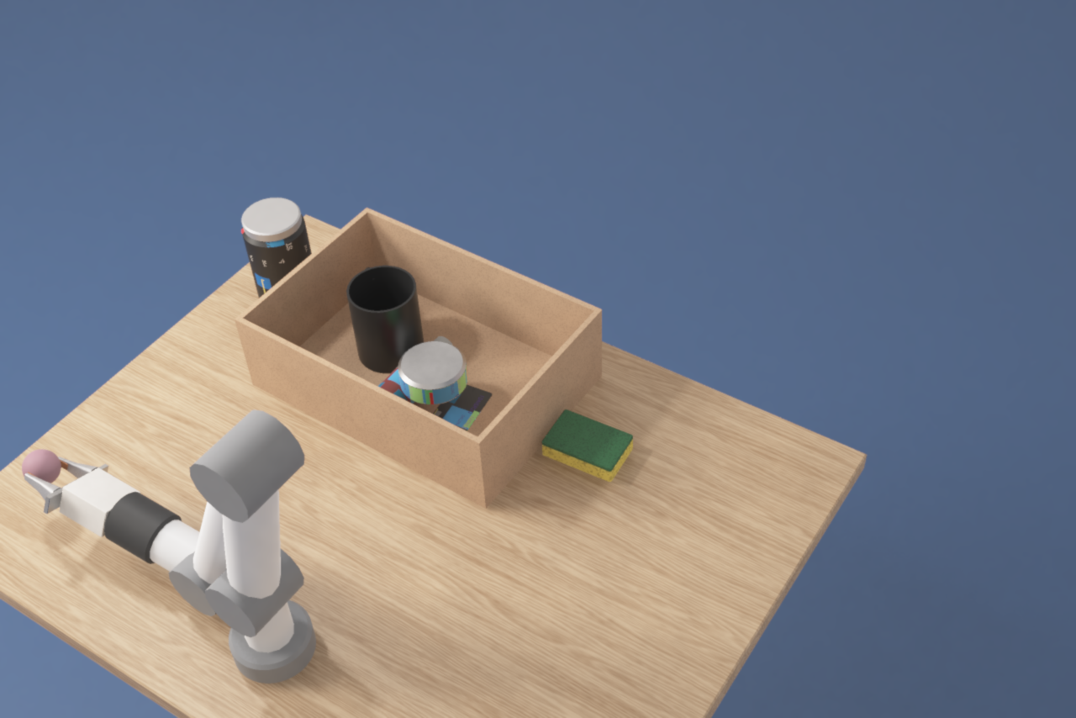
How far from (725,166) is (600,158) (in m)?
0.315

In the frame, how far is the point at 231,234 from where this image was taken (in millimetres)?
3126

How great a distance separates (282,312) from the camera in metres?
1.680

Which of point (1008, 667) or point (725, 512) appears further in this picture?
point (1008, 667)

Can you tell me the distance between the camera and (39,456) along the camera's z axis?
1481 mm

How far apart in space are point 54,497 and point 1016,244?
91.05 inches

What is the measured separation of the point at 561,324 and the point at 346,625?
1.557ft

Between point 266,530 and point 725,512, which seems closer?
point 266,530

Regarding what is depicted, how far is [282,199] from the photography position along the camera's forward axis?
1.744 m

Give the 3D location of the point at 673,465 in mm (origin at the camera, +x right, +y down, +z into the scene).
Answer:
(166, 130, 1580)

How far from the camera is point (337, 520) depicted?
5.047ft

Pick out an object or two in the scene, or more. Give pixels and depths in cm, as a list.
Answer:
- sponge [588,445]: 157.3 cm
- ball [42,465]: 147.8 cm

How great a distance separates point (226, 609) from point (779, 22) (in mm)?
2874

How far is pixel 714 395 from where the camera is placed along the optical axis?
1.659 m

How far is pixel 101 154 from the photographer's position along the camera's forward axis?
3373 mm

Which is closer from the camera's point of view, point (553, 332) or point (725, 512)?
point (725, 512)

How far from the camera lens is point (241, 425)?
114.1 cm

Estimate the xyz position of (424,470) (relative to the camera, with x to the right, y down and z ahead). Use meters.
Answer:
(-0.139, 0.136, 1.573)
